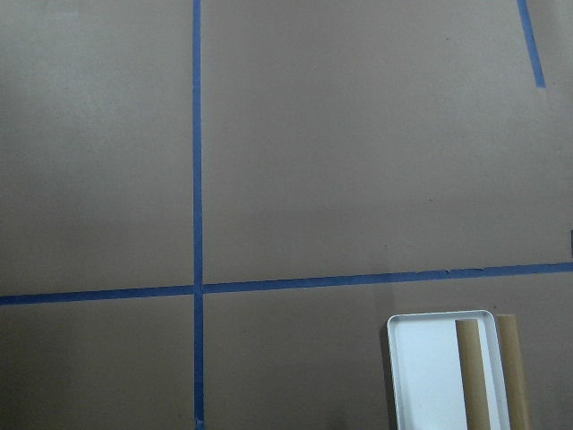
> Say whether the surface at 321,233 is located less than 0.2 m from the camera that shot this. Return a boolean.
false
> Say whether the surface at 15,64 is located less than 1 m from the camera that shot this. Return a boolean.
true
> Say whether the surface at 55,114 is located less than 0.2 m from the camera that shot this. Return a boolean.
false
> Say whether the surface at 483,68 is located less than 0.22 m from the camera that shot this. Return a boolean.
false
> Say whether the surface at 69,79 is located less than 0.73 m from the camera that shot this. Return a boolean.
true
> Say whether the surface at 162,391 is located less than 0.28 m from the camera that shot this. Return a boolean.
false
